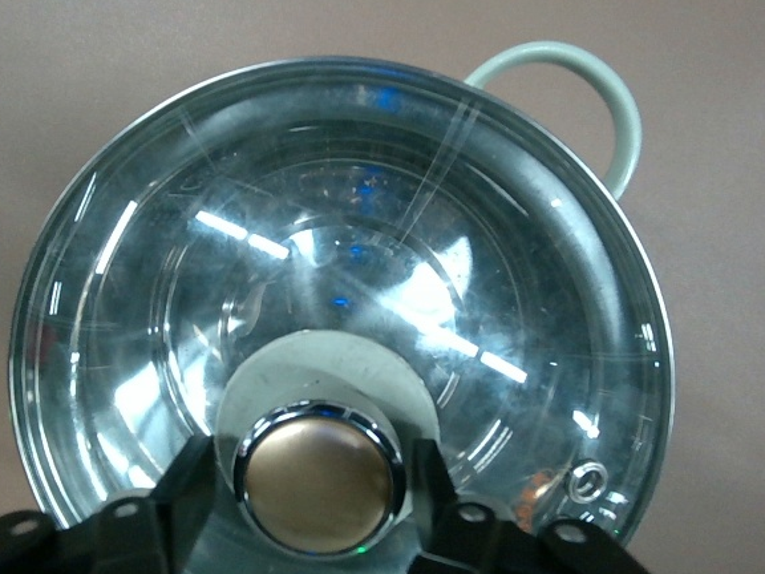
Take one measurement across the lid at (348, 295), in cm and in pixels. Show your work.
True size ≈ 22.1 cm
Edges: (22, 286), (662, 304)
Size in the image = √((662 − 22)² + (304 − 286)²) = 640 px
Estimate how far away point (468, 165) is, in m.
0.19
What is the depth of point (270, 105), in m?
0.18
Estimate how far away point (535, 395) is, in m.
0.22
